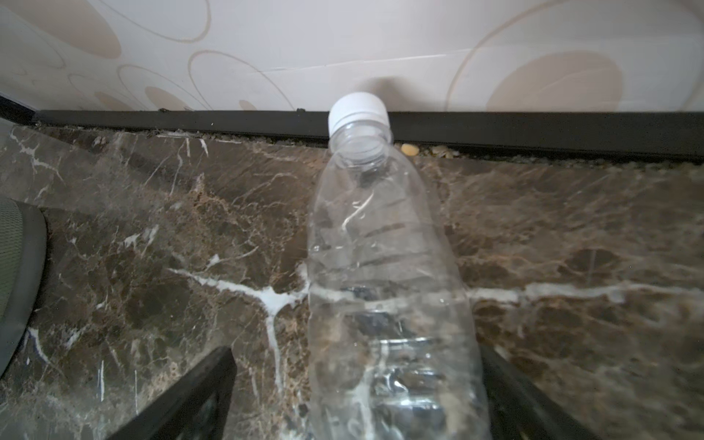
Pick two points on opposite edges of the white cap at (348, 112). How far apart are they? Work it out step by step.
Real span ≈ 3.0 cm
Opposite edges: (328, 116), (385, 107)
Span in the image = √((385 - 328)² + (116 - 107)²) = 58 px
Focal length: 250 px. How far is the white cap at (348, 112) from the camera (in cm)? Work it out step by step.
Depth = focal length × real span / span in the image = 250 × 3.0 / 58 = 12.9 cm
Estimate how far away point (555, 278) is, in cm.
10.1
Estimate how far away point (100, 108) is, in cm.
33.2
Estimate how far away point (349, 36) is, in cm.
13.6
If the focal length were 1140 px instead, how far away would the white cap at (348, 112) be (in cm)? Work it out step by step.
Depth = focal length × real span / span in the image = 1140 × 3.0 / 58 = 59.0 cm
